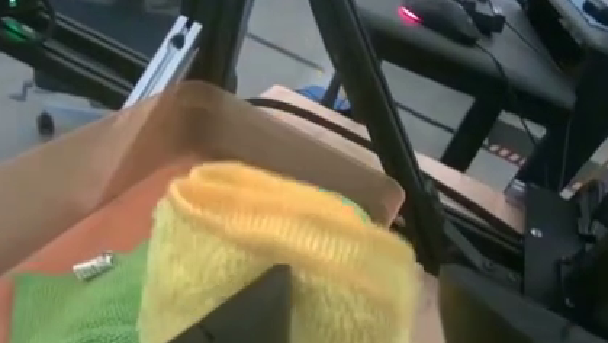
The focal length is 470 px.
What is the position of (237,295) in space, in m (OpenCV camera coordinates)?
(-0.012, 0.022, 0.084)

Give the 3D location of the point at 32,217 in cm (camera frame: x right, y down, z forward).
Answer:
(-15.6, 2.7, 27.3)

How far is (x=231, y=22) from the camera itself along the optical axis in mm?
351

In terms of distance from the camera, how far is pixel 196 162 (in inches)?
15.48

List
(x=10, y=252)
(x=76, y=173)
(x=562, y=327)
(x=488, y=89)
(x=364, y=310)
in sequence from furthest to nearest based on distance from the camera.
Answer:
(x=488, y=89) > (x=76, y=173) > (x=10, y=252) > (x=364, y=310) > (x=562, y=327)

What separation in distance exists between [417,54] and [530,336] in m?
0.657

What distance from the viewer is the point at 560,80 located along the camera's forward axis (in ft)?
2.254

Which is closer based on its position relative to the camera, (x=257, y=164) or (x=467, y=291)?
(x=467, y=291)

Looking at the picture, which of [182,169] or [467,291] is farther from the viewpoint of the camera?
[182,169]

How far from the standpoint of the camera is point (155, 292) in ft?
0.406

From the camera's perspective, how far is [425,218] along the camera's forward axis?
1.137 feet

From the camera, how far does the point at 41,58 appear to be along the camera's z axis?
440mm

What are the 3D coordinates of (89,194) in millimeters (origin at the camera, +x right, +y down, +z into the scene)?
(-140, 15, 311)

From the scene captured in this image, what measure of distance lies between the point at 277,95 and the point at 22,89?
1.686 m

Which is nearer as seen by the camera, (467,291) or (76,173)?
(467,291)

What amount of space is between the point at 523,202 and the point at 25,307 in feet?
1.433

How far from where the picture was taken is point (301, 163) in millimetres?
366

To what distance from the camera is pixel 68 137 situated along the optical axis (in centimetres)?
27.6

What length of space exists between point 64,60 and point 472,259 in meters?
0.396

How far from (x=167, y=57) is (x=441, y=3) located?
0.496 metres

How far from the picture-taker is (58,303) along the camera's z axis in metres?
0.255

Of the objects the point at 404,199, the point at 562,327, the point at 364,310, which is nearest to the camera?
the point at 562,327

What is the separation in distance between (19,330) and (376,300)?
0.707ft
